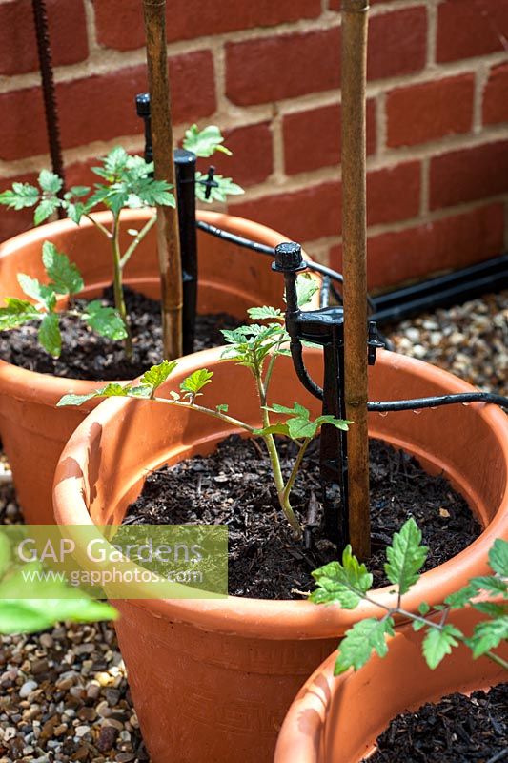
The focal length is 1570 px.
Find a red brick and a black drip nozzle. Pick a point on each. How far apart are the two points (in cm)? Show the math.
Red brick: at (431, 246), depth ≈ 192.9 cm
Black drip nozzle: at (332, 388), depth ≈ 115.0 cm
Gap in the image plane ≈ 23.5 cm
Depth gap = 192.9 − 115.0 = 77.9 cm
Distance = √(gap in the image plane² + depth gap²) = √(23.5² + 77.9²) = 81.4 cm
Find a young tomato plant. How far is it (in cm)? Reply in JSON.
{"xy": [261, 370], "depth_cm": 121.2}
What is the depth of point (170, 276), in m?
1.37
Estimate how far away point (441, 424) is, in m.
1.27
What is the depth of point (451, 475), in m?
1.27
